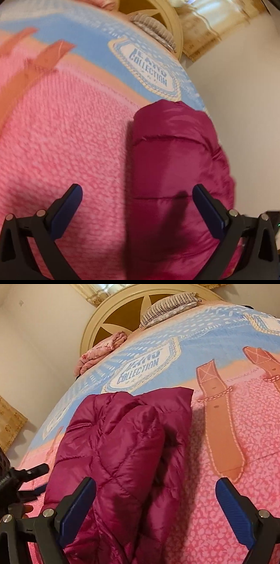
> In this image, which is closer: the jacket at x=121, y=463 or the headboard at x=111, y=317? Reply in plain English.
The jacket.
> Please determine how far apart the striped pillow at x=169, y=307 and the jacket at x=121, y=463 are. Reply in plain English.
About 1486 mm, straight-line.
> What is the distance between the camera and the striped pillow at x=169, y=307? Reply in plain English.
The depth is 1142 mm.
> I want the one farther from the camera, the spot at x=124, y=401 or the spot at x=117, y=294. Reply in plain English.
The spot at x=117, y=294 is farther.
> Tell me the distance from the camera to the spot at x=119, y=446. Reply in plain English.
152 mm, roughly.
